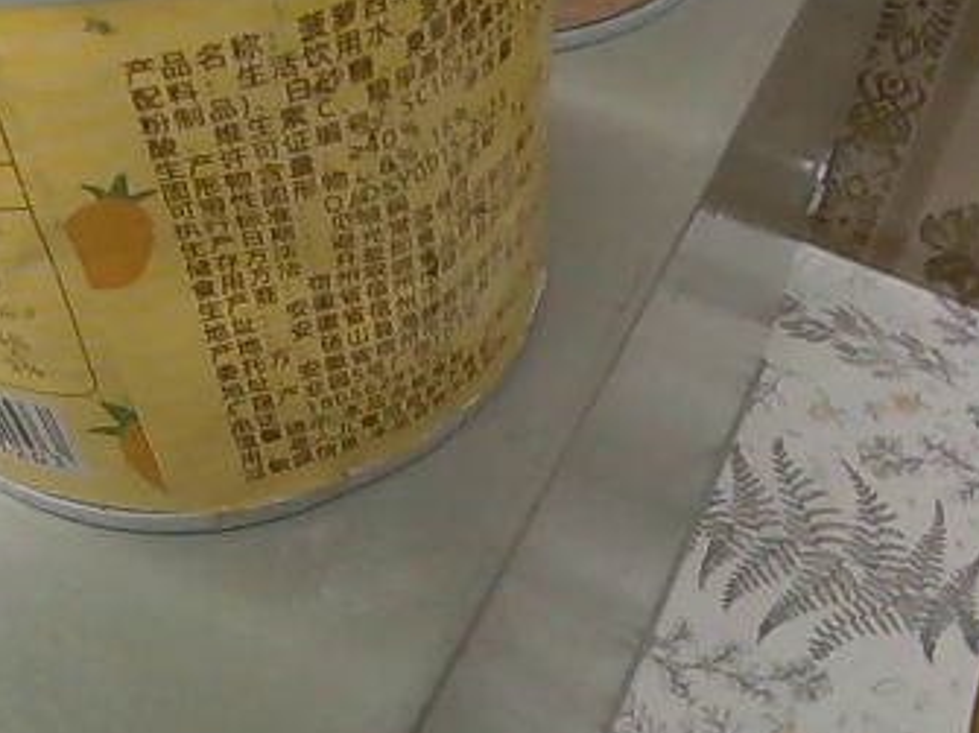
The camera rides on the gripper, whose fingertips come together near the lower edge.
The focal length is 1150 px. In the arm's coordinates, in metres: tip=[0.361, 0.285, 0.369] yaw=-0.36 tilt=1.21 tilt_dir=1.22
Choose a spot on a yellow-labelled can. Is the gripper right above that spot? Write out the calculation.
Yellow-labelled can: at (103, 33)
Spot straight below the gripper: (433, 724)
Offset right in the picture: about -0.019 m
Offset up in the picture: about 0.020 m
Picture right, in the arm's axes = (cos(yaw), sin(yaw)) = (cos(-0.36), sin(-0.36)) = (0.936, -0.352)
Picture up, in the arm's axes = (-sin(yaw), cos(yaw)) = (0.352, 0.936)
Move = offset right * picture right + offset up * picture up = -0.019 * (0.936, -0.352) + 0.020 * (0.352, 0.936) = (-0.011, 0.025) m
Goal = tip + move = (0.361, 0.285) + (-0.011, 0.025) = (0.350, 0.310) m
Distance to move = sqrt((-0.011)^2 + 0.025^2) = 0.027 m
Lined up (within 0.02 m)? 0.027 >= 0.02, so no
